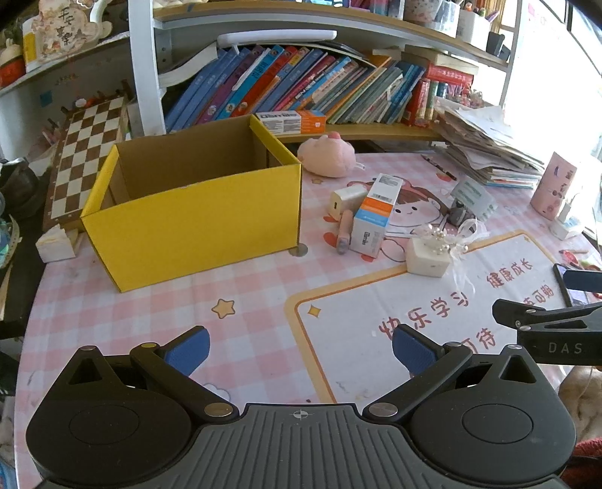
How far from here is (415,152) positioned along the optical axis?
69.6 centimetres

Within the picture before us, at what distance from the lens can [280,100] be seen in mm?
547

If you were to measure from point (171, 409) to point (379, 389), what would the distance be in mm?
227

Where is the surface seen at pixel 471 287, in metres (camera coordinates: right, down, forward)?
(0.230, 0.040, 0.331)

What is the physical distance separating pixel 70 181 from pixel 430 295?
1.913ft

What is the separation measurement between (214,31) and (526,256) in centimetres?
86.3

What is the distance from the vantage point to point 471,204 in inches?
15.47

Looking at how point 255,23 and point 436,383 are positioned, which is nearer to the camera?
point 436,383

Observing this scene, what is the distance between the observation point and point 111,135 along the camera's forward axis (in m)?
0.381

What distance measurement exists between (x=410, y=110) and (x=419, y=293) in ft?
1.928

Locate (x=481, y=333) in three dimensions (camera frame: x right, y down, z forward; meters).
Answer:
(0.216, 0.091, 0.281)

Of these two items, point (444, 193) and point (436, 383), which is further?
point (444, 193)

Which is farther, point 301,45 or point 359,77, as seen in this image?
point 359,77

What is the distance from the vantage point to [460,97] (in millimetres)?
625

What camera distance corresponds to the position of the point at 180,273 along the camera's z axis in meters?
0.314

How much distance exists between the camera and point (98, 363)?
0.070 m

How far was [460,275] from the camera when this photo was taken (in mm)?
346

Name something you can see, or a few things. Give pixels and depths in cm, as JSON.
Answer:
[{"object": "chessboard", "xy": [86, 151], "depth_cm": 36.3}, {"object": "pink plush", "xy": [328, 156], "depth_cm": 45.6}, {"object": "white charger block", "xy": [348, 198], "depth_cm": 38.3}, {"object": "open yellow cardboard box", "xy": [195, 222], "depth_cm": 27.7}, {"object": "usmile toothpaste carton", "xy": [373, 214], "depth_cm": 33.9}, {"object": "small pink tube", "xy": [344, 231], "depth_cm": 35.7}]
